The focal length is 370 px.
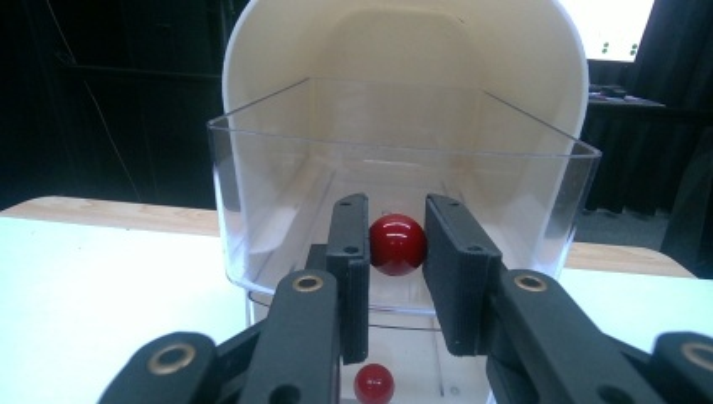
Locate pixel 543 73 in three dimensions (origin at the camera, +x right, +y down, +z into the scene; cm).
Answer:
(7.6, -5.2, 14.8)

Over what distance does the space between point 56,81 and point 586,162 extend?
153.5cm

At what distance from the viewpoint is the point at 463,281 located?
2.88 inches

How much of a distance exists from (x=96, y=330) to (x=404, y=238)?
25.6cm

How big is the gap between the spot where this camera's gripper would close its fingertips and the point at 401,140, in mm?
168

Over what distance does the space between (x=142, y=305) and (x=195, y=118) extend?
3.623ft

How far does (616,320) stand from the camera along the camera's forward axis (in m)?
0.29

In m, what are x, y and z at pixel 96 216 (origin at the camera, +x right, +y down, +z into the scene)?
(-0.315, 0.017, 0.439)

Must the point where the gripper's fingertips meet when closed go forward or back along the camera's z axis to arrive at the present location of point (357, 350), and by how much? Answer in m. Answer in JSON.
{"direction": "back", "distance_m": 0.042}

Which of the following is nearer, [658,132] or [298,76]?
[298,76]

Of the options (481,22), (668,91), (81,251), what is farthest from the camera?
(668,91)

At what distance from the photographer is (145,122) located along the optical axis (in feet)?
4.12

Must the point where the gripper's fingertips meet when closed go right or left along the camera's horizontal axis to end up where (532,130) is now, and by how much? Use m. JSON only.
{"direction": "right", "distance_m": 0.067}

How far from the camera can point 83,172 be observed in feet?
4.26

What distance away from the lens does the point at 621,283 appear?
13.26 inches

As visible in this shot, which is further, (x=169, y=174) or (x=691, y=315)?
(x=169, y=174)

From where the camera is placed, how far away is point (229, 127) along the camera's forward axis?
0.13 metres

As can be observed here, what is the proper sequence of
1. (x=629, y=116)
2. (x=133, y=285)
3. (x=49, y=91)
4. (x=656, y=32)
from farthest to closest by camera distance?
(x=656, y=32) → (x=49, y=91) → (x=629, y=116) → (x=133, y=285)

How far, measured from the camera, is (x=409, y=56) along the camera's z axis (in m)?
0.25

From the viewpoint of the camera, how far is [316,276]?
0.07 m

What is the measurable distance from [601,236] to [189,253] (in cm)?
184.2

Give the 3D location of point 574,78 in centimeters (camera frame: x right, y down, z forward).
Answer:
(7.4, -4.2, 12.4)

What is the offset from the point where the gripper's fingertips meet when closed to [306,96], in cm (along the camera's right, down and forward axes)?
(-4.2, -7.5, 12.5)

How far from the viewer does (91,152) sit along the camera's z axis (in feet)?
4.26

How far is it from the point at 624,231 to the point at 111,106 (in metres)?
2.20

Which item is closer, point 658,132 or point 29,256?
point 29,256

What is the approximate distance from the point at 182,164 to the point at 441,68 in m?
1.27
